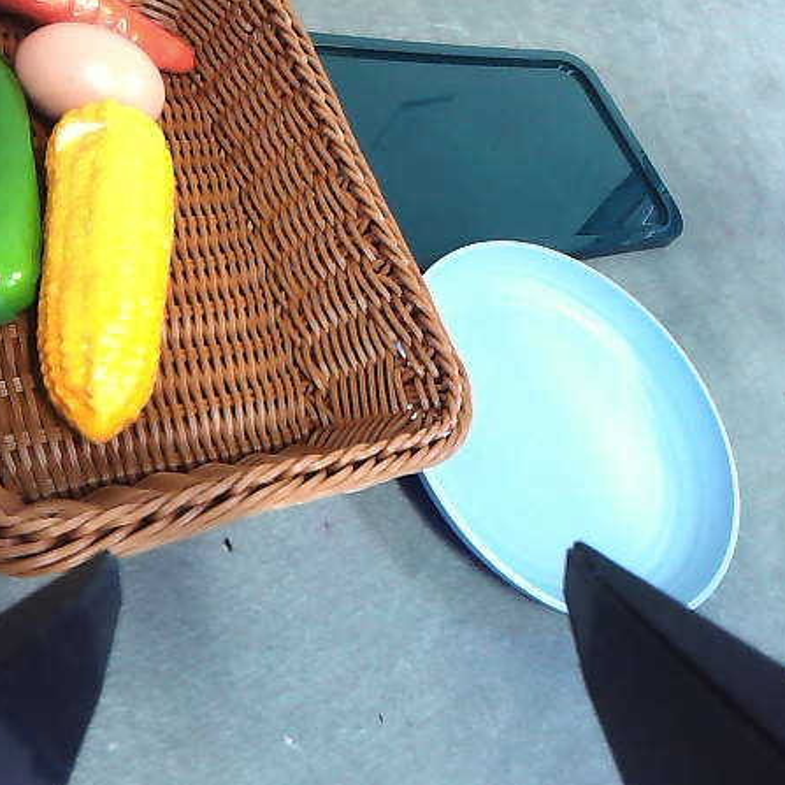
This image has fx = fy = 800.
Answer up or down. In the frame, which way is the blue plate at pixel (596, 427) from the pinkish egg?
Options: up | down

down

Quick one: is the gripper right or left of the green pepper in the frame?
Options: left | right

right

Answer right or left: where is the brown wicker basket at pixel (295, 216) relative to the blue plate at pixel (596, 427) in the photo?
Options: left | right

left

which way from the pinkish egg are the jaws in the image, right or left?
Options: left | right

right

Which lateral direction should the end effector move to get clear of the corn?
Options: left | right

right

Which side of the image would the flat black tray at pixel (492, 130) move toward on its way to the pinkish egg, the left or the right?
Options: left | right

left

compared to the flat black tray at pixel (492, 130), is the corn closer to or farther from the camera?
Options: closer | farther

closer

